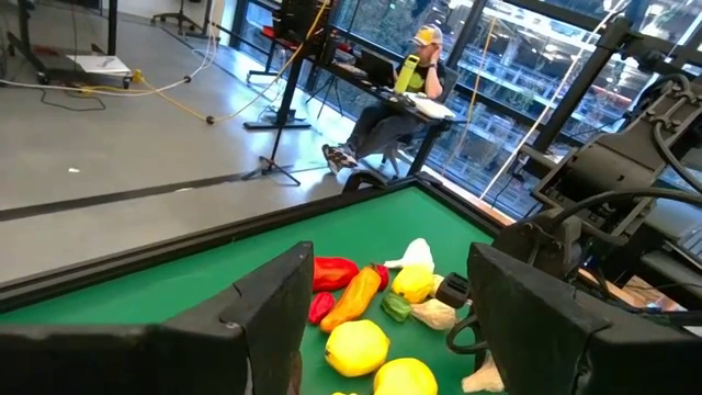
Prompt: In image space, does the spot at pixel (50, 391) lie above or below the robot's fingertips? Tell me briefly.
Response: The spot at pixel (50, 391) appears below the robot's fingertips in the frame.

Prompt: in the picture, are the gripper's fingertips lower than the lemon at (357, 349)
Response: No.

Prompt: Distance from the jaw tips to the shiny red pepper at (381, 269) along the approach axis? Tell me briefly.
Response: Approx. 327 mm.

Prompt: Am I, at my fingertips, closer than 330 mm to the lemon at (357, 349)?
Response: Yes.

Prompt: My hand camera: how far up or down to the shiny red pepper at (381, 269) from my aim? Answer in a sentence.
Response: That's 198 mm down, gripper frame.

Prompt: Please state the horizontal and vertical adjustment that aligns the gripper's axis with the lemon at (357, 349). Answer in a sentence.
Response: Go 8 mm left and 191 mm down.

